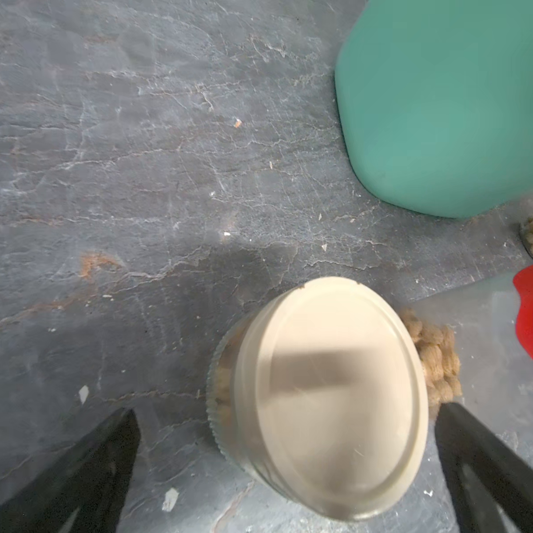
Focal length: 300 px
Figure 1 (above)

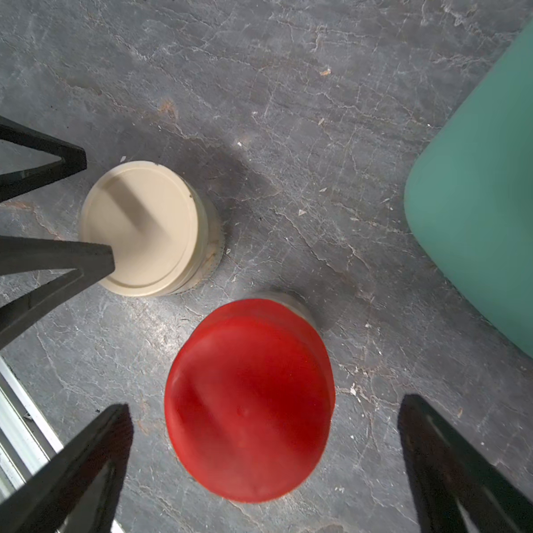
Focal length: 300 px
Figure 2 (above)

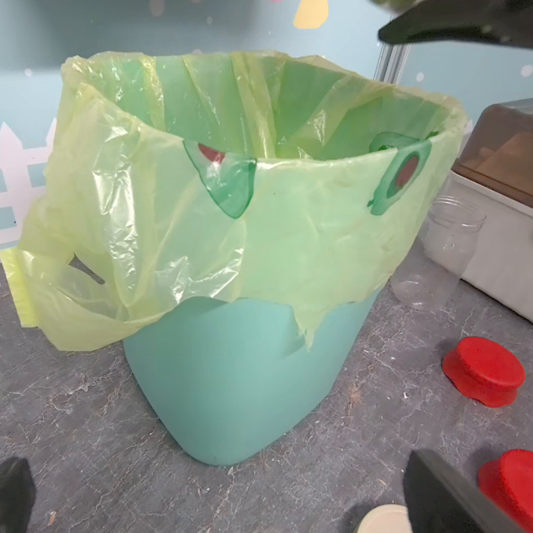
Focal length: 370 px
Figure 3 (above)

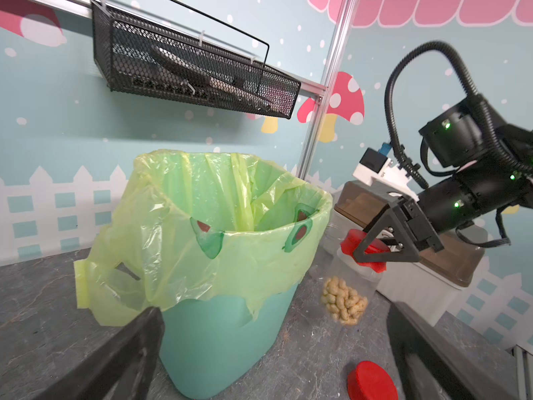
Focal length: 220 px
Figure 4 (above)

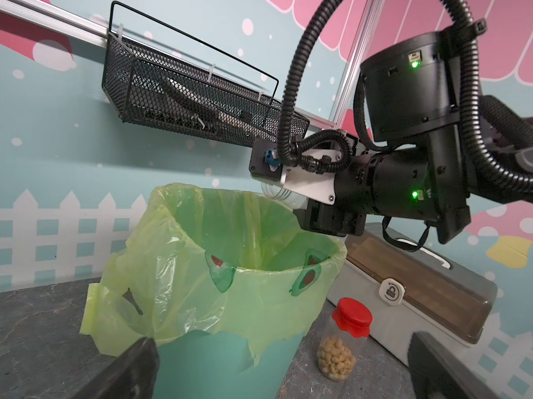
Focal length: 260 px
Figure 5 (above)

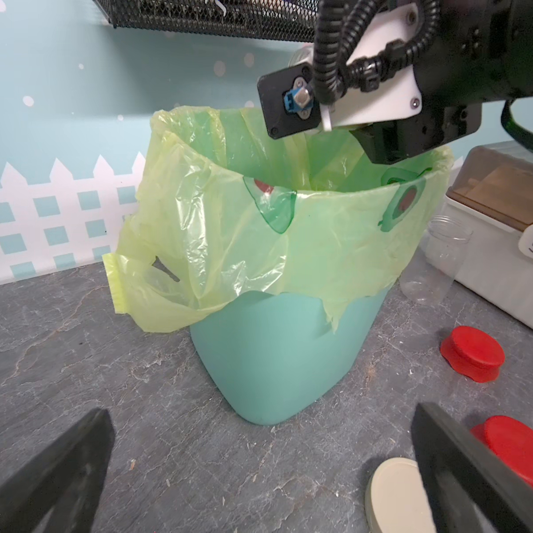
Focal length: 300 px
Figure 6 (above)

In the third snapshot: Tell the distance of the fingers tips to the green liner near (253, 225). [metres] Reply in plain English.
Looks like 0.088 metres.
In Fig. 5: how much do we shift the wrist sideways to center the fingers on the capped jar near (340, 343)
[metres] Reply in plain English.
0.110 metres right or so.
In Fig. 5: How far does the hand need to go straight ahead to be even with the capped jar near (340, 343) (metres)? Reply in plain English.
Roughly 0.248 metres ahead of the tips.
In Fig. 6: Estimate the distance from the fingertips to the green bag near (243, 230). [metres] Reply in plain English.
I'd put it at 0.095 metres.
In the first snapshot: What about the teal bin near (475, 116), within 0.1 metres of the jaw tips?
Nope.
